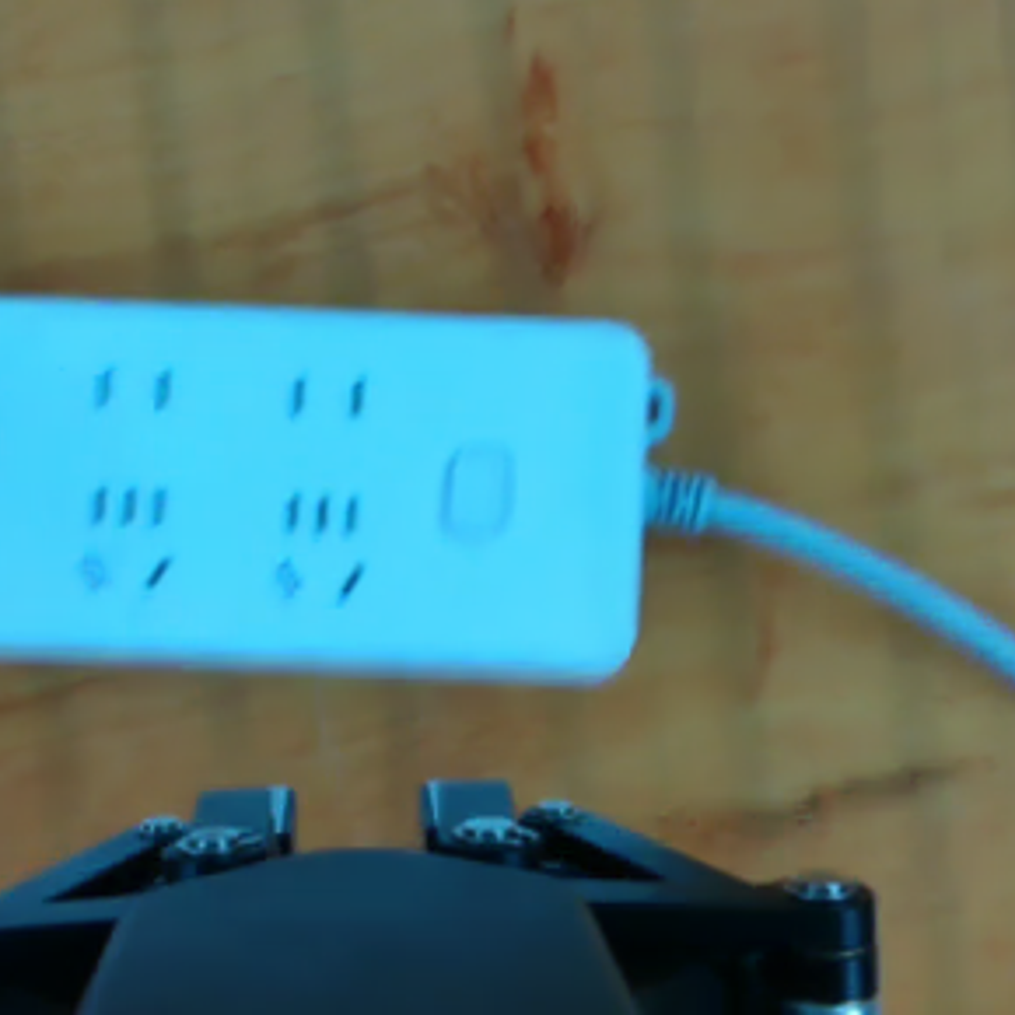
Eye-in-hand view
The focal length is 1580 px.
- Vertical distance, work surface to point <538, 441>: 0.027 m
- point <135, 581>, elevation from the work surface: 0.028 m
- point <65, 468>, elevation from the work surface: 0.028 m
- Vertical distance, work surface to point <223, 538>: 0.028 m
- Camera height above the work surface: 0.370 m
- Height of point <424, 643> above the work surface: 0.028 m
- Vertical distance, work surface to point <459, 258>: 0.000 m
